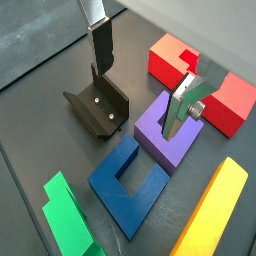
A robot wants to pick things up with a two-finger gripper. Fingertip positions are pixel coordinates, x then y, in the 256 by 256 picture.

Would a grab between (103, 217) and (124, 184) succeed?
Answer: Yes

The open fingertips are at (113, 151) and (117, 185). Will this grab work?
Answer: No

